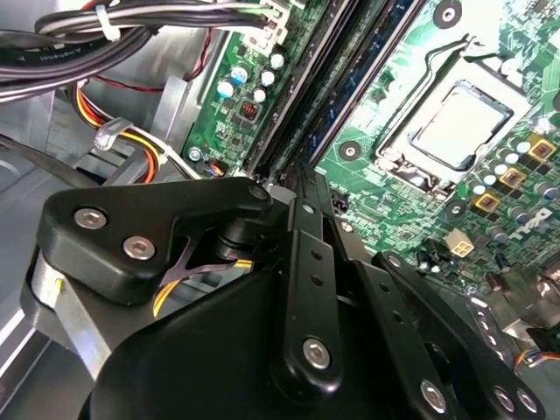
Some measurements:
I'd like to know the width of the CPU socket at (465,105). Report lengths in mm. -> approximately 52 millimetres
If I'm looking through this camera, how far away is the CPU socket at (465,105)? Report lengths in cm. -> approximately 16.5 centimetres
